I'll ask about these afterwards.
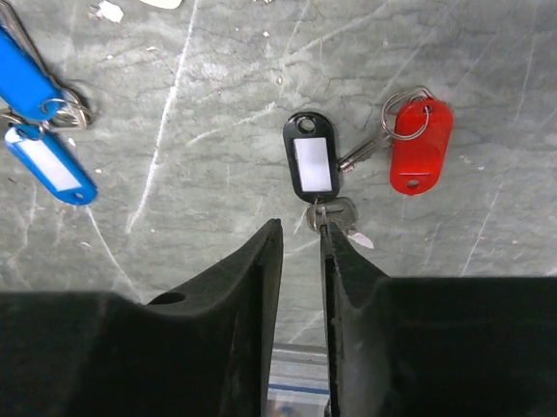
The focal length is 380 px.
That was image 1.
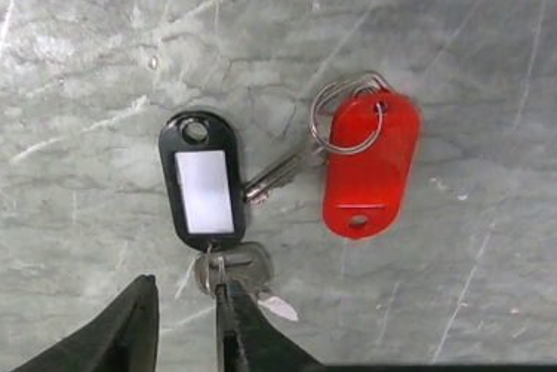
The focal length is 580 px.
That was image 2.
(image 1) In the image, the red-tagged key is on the right.
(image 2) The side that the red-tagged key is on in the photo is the right.
